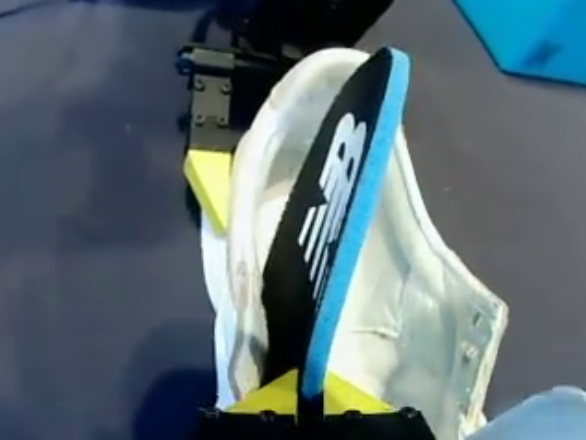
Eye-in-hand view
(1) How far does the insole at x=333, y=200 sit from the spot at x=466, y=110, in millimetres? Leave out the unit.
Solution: 268
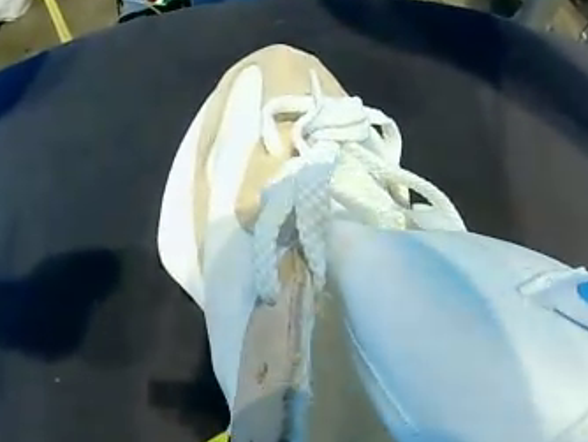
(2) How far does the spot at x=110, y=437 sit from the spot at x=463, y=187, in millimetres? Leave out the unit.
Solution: 291
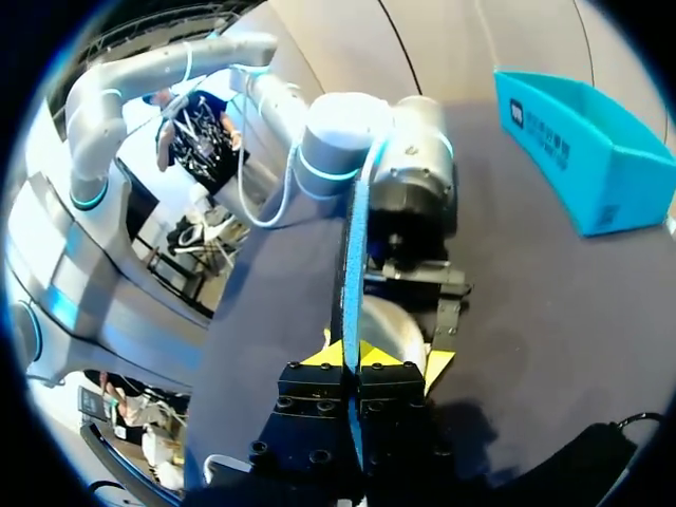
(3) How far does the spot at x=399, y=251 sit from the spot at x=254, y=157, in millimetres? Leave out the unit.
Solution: 1428
